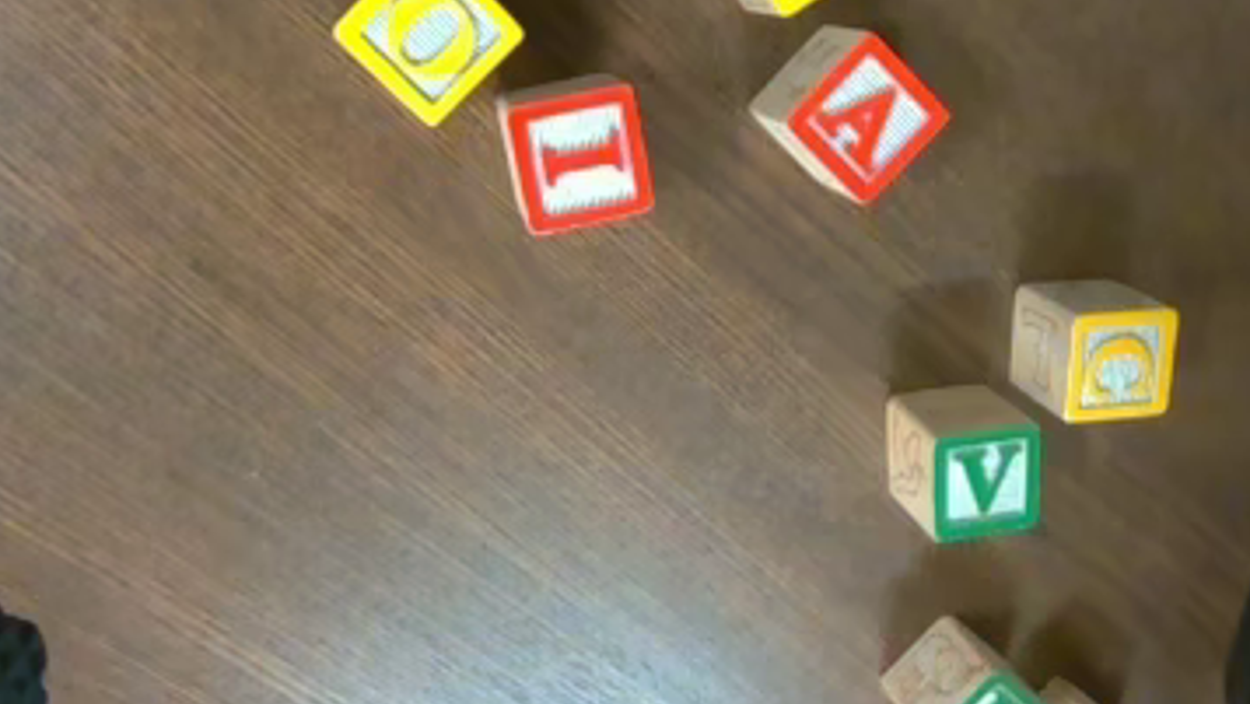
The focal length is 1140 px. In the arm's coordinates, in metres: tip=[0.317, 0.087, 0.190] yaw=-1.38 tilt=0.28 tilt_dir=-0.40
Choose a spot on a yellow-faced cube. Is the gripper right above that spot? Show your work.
Yellow-faced cube: at (432, 33)
Going straight down, the gripper lands at: (470, 215)
Error right in the picture ≈ -0.008 m
Error up in the picture ≈ 0.046 m
Picture right, in the arm's axes = (cos(yaw), sin(yaw)) = (cos(-1.38), sin(-1.38)) = (0.190, -0.982)
Picture up, in the arm's axes = (-sin(yaw), cos(yaw)) = (0.982, 0.190)
Move = error right × picture right + error up × picture up = -0.008 × (0.190, -0.982) + 0.046 × (0.982, 0.190) = (0.044, 0.017) m
Goal = tip + move = (0.317, 0.087) + (0.044, 0.017) = (0.361, 0.104) m
Length of the move = √(0.044² + 0.017²) = 0.047 m
Lined up (within 0.02 m)? 0.047 ≥ 0.02, so no
